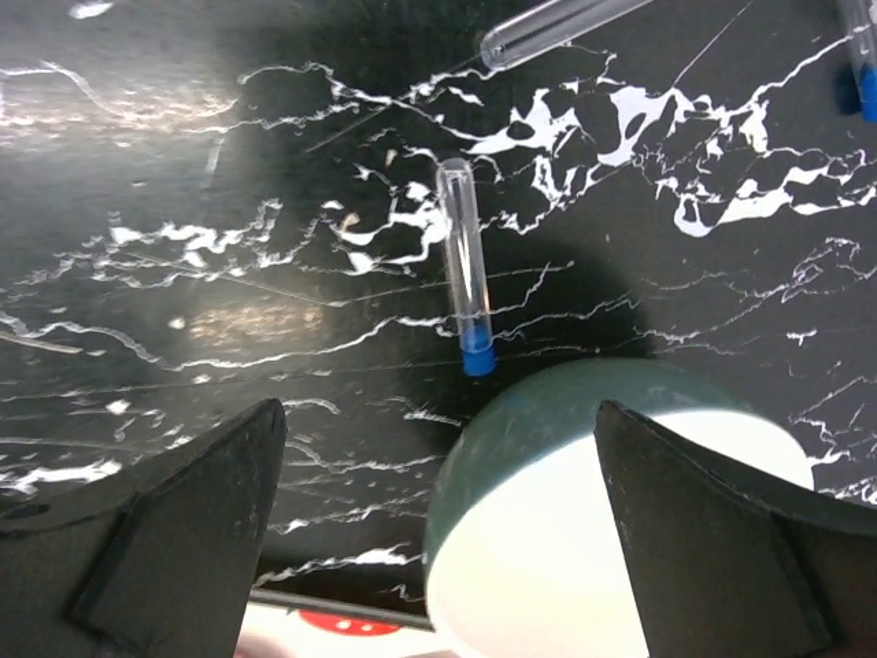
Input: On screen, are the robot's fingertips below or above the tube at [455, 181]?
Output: Below
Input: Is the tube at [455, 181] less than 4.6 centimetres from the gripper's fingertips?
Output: No
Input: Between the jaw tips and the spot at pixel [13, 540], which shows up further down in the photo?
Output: The spot at pixel [13, 540]
